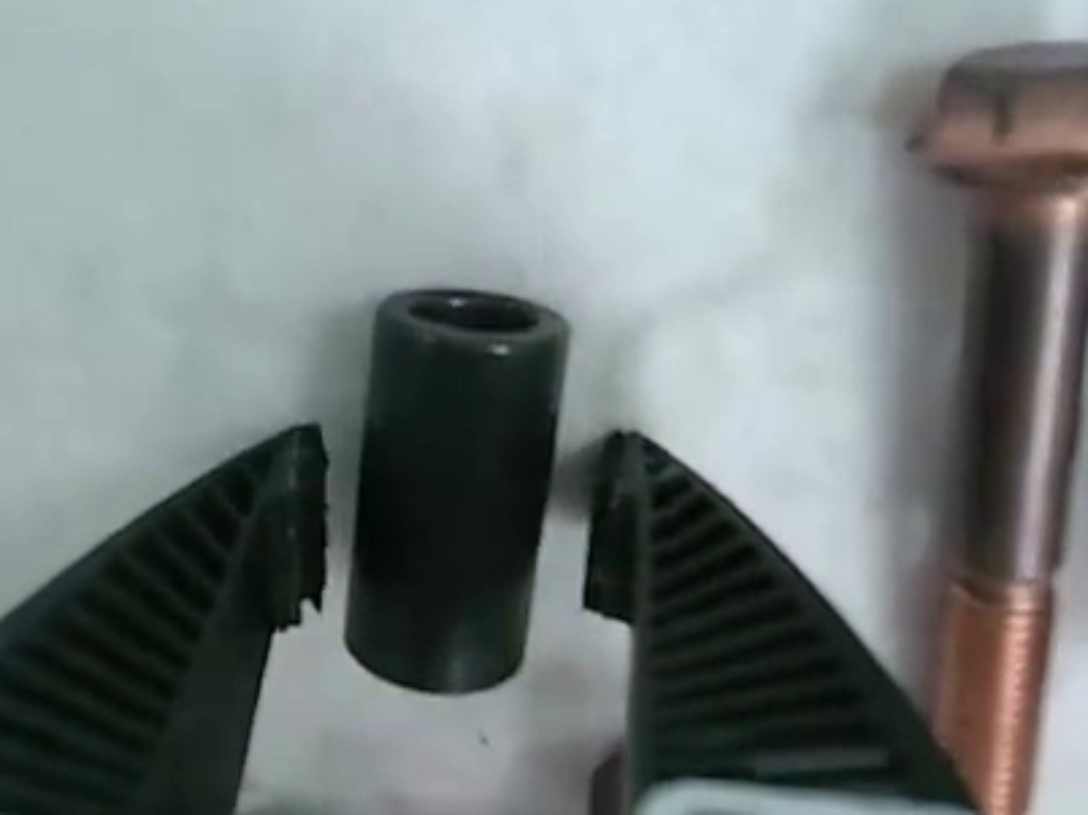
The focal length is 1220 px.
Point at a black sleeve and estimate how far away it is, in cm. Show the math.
Pixel: (456, 545)
Endpoints: (428, 691), (476, 290)
Apparent span = √((476 − 428)² + (691 − 290)²) = 404 px
True span ≈ 4.3 cm
Distance = focal length × true span ÷ apparent span = 1220 × 4.3 ÷ 404 = 13.0 cm
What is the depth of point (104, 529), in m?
0.136
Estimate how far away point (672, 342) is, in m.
0.127
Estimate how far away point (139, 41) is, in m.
0.126
